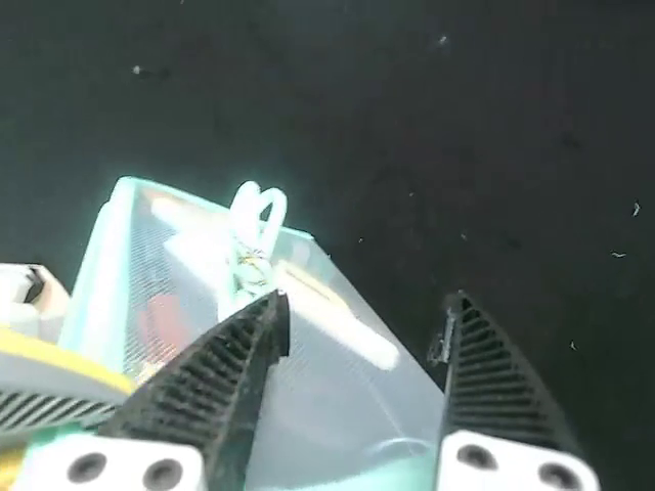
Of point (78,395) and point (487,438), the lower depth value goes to point (487,438).
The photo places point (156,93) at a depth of 31.2 cm.
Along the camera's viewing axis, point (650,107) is 33.1 cm out.
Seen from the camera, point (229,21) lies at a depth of 32.0 cm.
